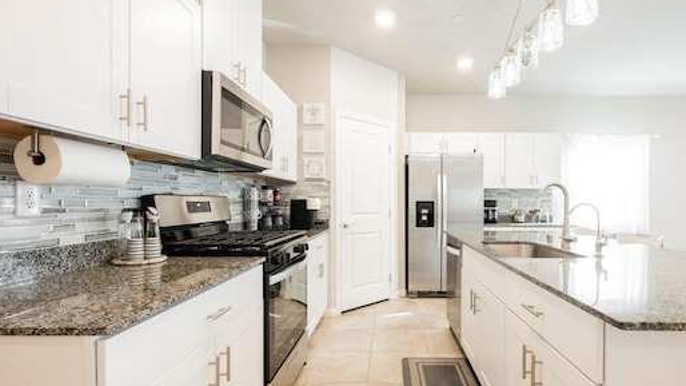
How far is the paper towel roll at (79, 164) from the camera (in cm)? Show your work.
Opposite edges: (13, 158), (130, 164)
Physical size: about 34.1 cm
Apparent size = sqrt((130 - 13)^2 + (164 - 158)^2) = 117 px
Focal length: about 350 px
Depth = focal length * physical size / apparent size = 350 * 34.1 / 117 = 102.0 cm
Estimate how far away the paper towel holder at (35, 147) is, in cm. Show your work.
Opposite edges: (32, 130), (40, 166)
Physical size: about 10.4 cm
Apparent size = sqrt((40 - 32)^2 + (166 - 130)^2) = 37 px
Depth = focal length * physical size / apparent size = 350 * 10.4 / 37 = 98.4 cm
